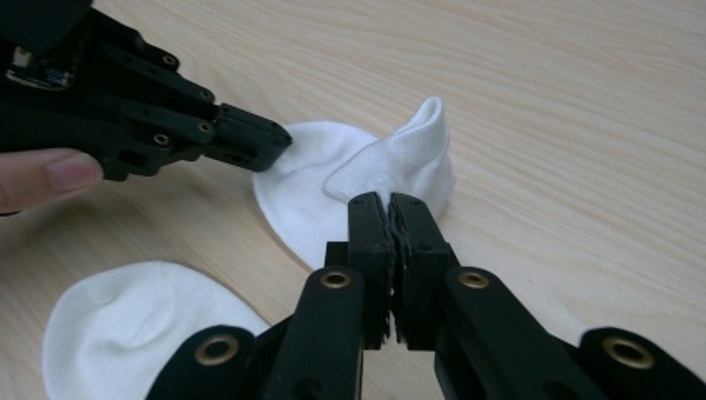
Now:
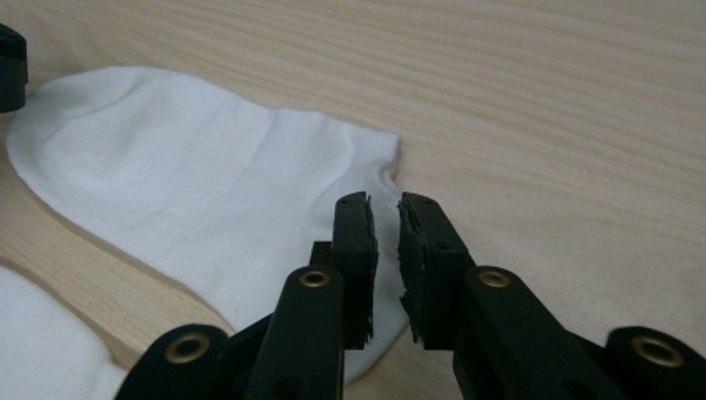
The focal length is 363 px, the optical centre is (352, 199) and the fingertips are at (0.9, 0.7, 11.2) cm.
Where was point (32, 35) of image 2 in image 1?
[216, 88]
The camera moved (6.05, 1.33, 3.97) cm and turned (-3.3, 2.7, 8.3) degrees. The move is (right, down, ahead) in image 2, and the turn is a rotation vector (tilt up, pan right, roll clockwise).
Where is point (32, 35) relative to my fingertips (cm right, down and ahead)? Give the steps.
Match in image 1: (216, 88)
Lens distortion: small
Without the rotation = (216, 88) rotated by (3.3, -2.7, -8.3) degrees = (177, 85)
Disparity in x = 177 - 32 = 145 px
Pixels from centre = 177 - 352 = -175 px
Depth = (focal length * move right - pixels from centre * move ahead) / disparity = (363 * 6.05 - (-175) * 3.97) / 145 = (2196.15 - (-694.75)) / 145 = 2890.9 / 145 = 19.9 cm
Right of the camera ~ -17.7 cm
Down from the camera ~ -9.1 cm
From the fingertips = (right, down, depth) - fingertips = (-17.7, -9.1, 19.9) - (0.9, 0.7, 11.2) = (-18.6, -9.8, 8.7) cm
Is that point where the fingertips would close? no
